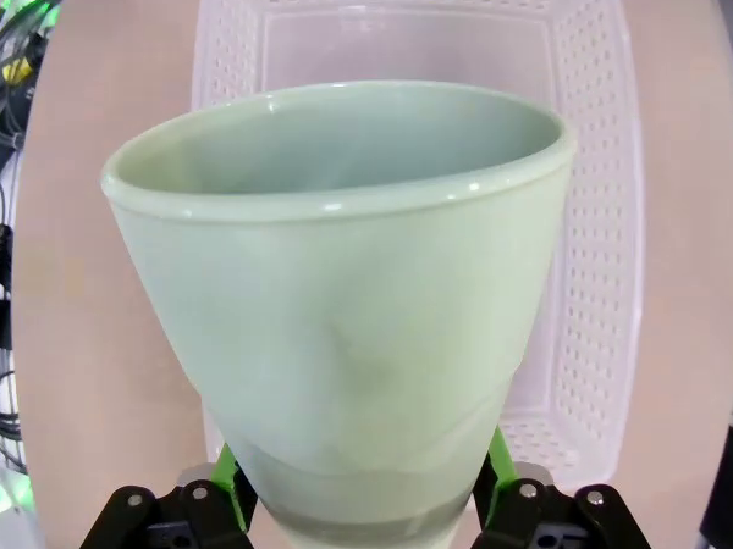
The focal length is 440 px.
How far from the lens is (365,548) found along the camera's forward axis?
0.106m

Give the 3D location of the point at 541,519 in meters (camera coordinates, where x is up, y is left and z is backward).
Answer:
(-0.058, -0.042, -0.089)

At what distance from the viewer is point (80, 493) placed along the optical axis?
0.873ft

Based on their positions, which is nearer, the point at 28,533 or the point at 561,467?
the point at 561,467

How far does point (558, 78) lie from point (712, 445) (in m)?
0.309

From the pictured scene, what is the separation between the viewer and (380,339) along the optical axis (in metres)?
0.063

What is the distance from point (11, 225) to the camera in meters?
0.405

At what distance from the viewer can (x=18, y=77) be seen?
1.255ft

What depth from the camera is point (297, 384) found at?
6.8 centimetres

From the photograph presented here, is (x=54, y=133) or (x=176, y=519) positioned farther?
(x=54, y=133)

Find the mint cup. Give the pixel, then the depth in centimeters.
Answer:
(347, 300), 5.9 centimeters

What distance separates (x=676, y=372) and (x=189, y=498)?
318 mm

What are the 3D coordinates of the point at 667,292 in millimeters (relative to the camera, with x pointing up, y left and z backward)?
(-10, -211, -262)

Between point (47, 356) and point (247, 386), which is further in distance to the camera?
point (47, 356)

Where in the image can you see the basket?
(602, 228)

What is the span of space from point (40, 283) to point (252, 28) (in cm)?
23.4

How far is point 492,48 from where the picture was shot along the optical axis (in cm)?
26.2

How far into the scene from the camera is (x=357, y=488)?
86 millimetres

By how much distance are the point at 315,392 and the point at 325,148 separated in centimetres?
7.8
